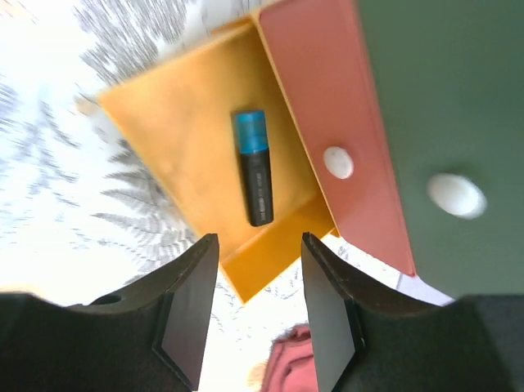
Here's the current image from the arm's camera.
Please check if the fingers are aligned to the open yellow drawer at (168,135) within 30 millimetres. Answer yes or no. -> No.
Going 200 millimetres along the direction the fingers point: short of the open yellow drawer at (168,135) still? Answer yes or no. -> No.
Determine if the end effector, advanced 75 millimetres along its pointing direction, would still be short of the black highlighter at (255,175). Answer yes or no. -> Yes.
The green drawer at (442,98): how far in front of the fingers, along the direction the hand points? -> 28 millimetres.
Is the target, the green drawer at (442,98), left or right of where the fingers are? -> Right.
